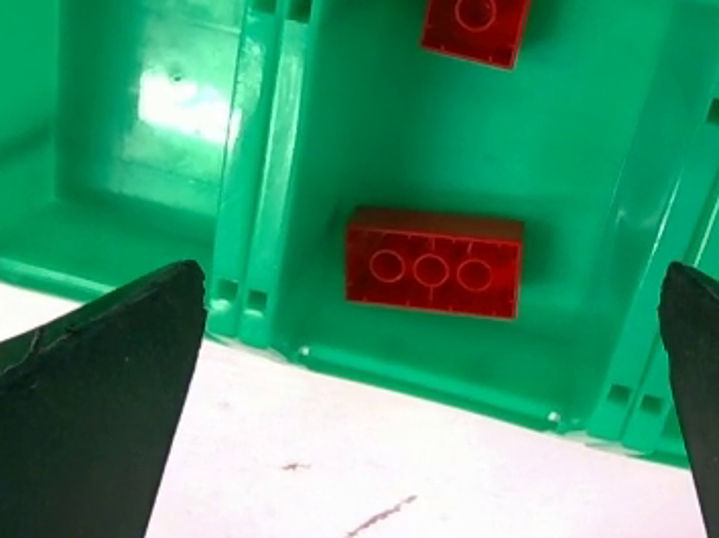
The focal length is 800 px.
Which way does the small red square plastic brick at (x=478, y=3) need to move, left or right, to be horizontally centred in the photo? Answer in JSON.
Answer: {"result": "left"}
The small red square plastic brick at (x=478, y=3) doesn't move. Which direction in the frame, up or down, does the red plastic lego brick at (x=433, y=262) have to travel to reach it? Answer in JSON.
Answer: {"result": "up"}
